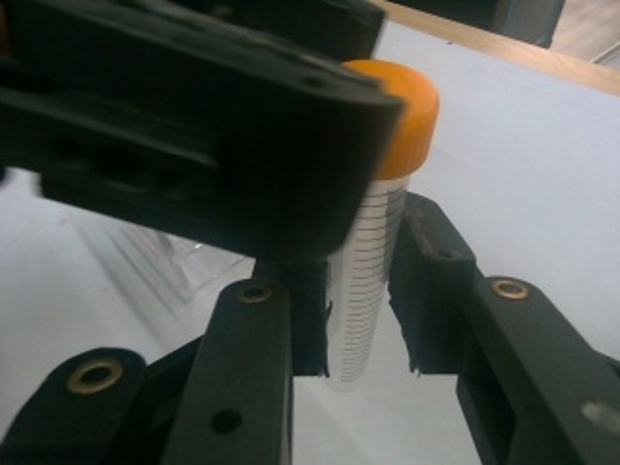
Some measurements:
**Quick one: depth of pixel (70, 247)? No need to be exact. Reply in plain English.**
The depth is 25 cm.

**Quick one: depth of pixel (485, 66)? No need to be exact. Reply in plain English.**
The depth is 39 cm.

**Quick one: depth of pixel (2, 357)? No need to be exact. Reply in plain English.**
The depth is 20 cm.

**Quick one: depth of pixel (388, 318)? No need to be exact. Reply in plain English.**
The depth is 21 cm.

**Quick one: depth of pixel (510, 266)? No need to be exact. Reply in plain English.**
The depth is 22 cm.

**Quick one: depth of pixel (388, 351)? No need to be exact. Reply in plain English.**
The depth is 19 cm.

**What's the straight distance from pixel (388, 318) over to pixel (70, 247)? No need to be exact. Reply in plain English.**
That's roughly 19 cm.

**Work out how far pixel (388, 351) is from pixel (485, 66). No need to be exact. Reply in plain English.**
31 cm or so.

